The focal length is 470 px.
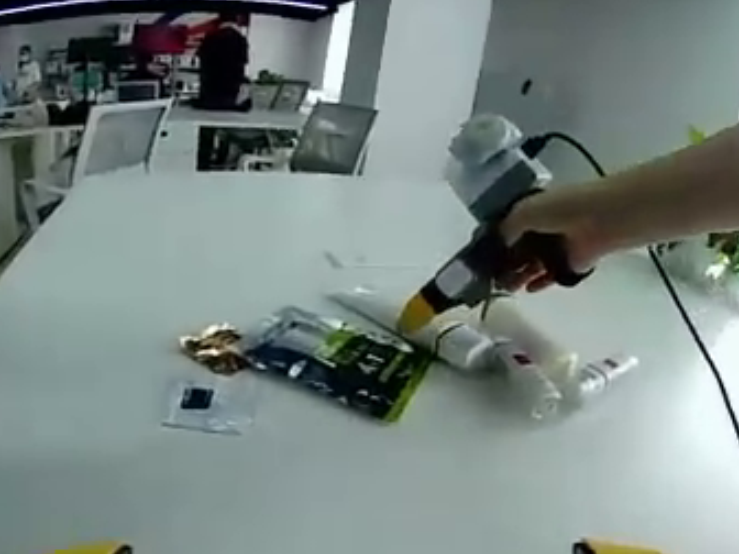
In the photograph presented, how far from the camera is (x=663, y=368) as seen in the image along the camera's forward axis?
19.23 inches

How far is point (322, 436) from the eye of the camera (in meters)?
0.309

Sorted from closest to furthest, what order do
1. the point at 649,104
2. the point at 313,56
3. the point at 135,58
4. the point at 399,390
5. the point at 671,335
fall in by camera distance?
the point at 399,390 < the point at 671,335 < the point at 649,104 < the point at 135,58 < the point at 313,56

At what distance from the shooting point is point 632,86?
2.531 metres

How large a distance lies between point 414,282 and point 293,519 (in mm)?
388

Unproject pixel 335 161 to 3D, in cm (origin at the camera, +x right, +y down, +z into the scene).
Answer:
(-16.4, -56.9, 223.0)

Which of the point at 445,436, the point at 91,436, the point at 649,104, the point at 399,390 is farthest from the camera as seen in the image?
the point at 649,104

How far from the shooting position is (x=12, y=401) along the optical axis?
0.897 ft

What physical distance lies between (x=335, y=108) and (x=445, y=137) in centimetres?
104.3

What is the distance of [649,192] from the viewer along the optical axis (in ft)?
0.917

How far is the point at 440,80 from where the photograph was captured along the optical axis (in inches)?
115.21

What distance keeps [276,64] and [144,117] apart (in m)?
4.644

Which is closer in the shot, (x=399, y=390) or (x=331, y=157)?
(x=399, y=390)

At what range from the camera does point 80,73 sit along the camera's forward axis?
384.1 cm

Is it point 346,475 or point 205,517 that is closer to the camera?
point 205,517

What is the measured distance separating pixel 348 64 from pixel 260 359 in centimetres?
324.0

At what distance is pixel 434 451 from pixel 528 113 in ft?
12.019

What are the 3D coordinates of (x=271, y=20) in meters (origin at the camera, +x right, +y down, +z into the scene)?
(-1.269, -3.491, 5.484)

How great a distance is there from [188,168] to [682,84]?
2889 millimetres

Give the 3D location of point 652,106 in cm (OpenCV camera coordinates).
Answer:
(176.8, -113.6, 240.6)

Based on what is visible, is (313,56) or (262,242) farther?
(313,56)

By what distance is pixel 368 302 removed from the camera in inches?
20.14

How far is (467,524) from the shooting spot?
0.253 m
